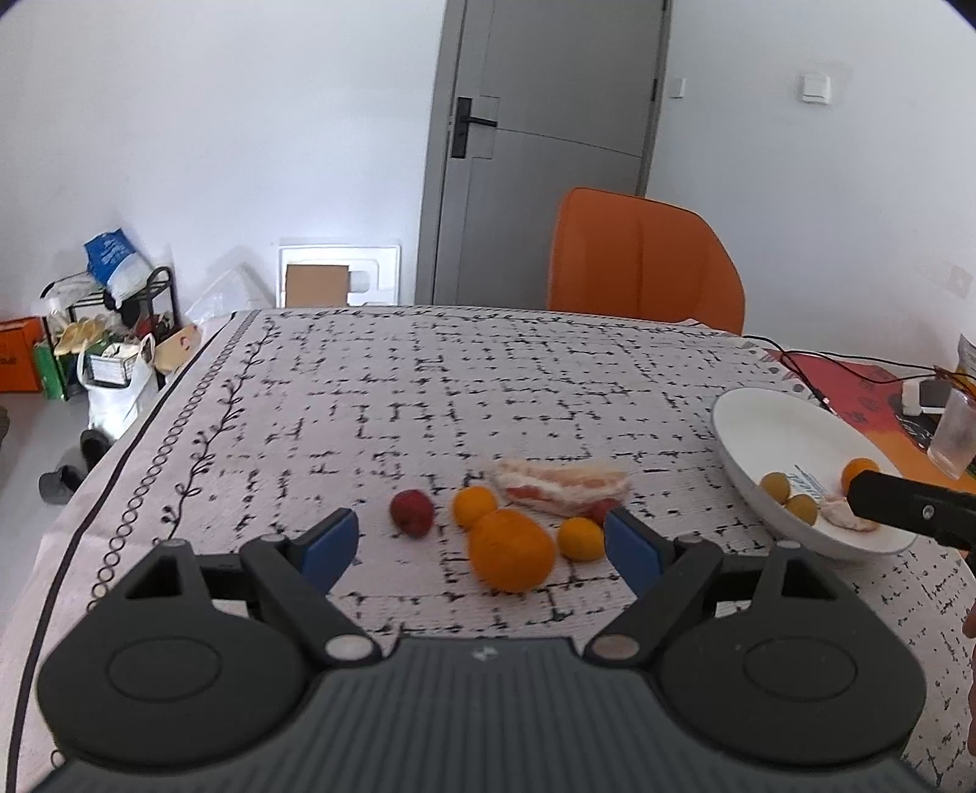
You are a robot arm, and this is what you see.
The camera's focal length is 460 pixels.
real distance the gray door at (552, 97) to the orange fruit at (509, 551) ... 170.2 cm
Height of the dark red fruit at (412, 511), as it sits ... 1.8 cm
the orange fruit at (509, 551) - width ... 4.2 cm
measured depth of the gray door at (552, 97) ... 137.5 cm
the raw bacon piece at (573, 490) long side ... 7.9 cm
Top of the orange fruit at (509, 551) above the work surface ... 3.0 cm
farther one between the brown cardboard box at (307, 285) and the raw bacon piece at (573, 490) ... the brown cardboard box
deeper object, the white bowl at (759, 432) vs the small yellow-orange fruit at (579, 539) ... the white bowl
